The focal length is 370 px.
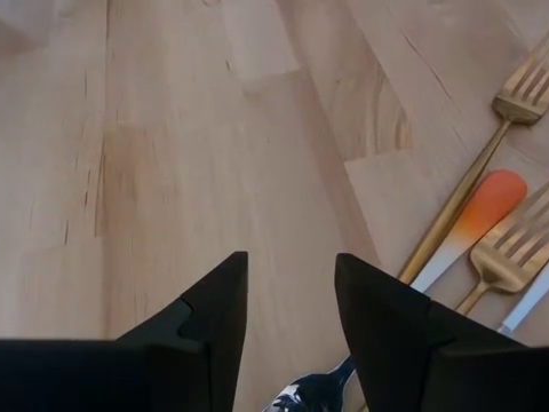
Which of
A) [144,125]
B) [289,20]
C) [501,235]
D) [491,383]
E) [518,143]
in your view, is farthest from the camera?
[289,20]

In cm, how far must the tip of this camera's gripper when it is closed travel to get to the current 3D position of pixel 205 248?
9.3

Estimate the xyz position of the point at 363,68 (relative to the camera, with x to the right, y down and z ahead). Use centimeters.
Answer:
(5.8, -9.1, 24.6)

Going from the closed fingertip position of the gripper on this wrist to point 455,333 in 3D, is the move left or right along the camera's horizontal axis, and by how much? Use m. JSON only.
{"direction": "right", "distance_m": 0.023}

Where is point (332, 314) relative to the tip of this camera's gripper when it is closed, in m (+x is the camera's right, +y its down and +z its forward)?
(0.020, 0.030, 0.063)

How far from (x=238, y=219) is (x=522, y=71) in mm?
197

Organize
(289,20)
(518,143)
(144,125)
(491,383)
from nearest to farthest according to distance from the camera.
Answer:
1. (491,383)
2. (518,143)
3. (144,125)
4. (289,20)

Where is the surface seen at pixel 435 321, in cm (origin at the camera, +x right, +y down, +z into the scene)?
(2.9, 2.1, 6.7)

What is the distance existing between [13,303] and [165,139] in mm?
122

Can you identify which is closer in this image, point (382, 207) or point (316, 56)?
point (382, 207)

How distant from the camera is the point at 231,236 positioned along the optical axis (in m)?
0.194

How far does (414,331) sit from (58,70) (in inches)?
11.80

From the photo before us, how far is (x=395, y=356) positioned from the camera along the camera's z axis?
71 mm

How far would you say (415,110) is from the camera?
0.743ft

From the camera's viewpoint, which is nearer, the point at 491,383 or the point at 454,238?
the point at 491,383

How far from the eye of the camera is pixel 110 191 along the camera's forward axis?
0.699 ft

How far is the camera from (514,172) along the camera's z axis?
7.95 inches

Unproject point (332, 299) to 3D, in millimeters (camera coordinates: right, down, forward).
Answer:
(27, 44, 175)

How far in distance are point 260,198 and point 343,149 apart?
2.25 inches

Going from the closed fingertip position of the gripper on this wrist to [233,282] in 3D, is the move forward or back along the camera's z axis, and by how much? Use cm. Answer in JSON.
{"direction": "back", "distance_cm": 2.7}

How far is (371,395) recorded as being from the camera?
0.083m

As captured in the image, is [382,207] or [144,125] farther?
[144,125]

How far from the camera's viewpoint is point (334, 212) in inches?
7.76

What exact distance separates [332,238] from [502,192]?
0.092 m

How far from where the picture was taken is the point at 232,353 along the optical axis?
0.080 meters

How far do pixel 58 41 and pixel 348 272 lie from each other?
304 mm

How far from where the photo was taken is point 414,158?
21.0 cm
